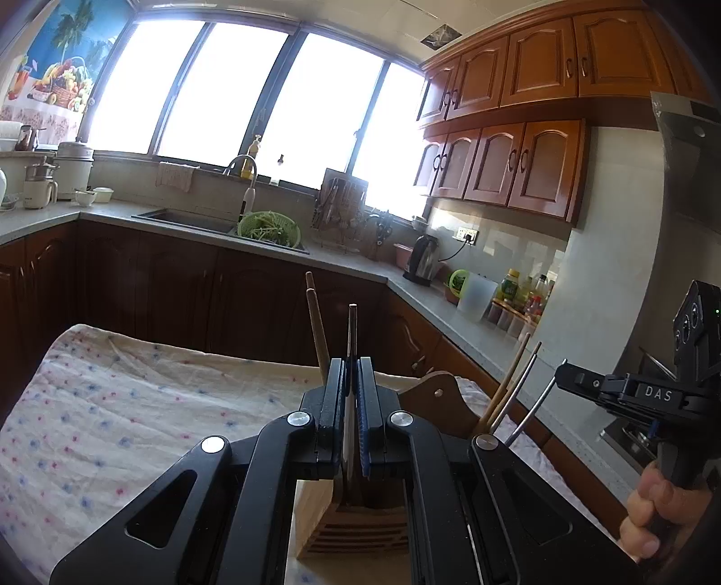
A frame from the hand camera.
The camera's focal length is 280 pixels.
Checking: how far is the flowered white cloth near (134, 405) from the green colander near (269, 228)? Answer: 110.2 centimetres
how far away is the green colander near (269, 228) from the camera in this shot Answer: 124.1 centimetres
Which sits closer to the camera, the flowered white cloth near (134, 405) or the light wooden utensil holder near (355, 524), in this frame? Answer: The light wooden utensil holder
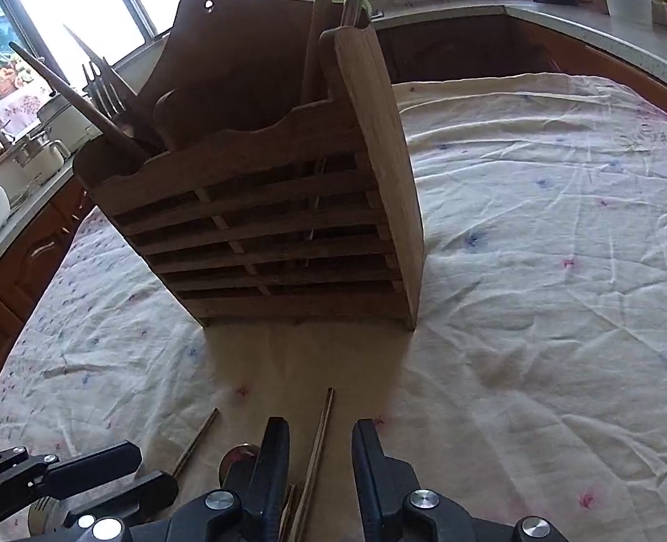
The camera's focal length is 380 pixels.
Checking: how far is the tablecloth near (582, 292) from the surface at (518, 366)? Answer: 5.7 centimetres
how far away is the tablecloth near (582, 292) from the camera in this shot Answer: 16.0 centimetres
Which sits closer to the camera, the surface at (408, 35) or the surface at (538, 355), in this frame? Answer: The surface at (538, 355)
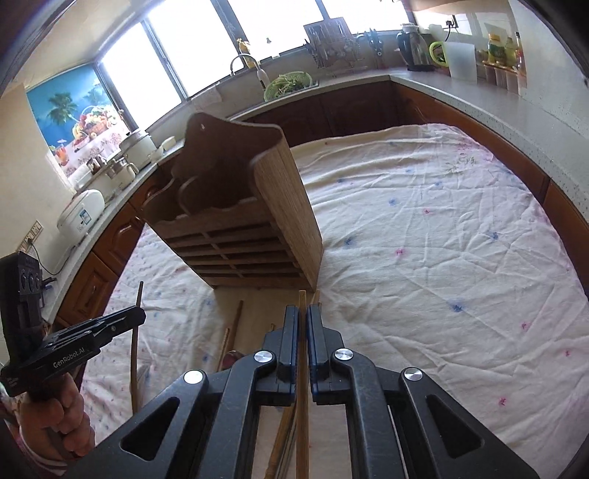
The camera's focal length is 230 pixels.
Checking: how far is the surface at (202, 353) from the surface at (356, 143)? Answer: 40.3 centimetres
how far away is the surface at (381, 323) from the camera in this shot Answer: 17.5 centimetres
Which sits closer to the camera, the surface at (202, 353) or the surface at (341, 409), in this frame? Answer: The surface at (341, 409)
